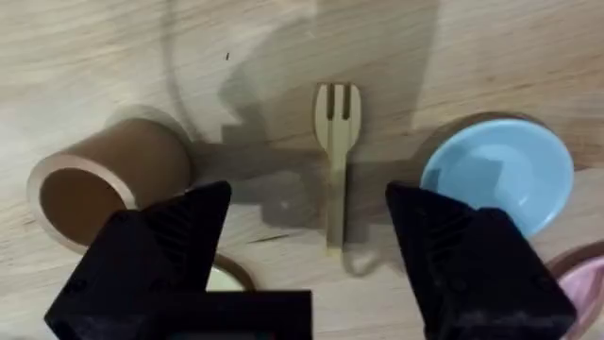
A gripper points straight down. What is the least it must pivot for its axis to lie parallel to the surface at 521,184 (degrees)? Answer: 84
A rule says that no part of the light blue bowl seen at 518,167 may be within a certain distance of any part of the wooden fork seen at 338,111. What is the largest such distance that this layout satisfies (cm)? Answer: 4
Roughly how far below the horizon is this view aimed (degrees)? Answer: 65
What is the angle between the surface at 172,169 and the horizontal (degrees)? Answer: 88
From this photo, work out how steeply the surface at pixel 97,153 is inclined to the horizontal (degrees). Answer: 83
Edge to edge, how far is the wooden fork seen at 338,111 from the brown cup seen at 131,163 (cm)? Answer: 8
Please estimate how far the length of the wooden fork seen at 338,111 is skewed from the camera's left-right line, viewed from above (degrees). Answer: 87
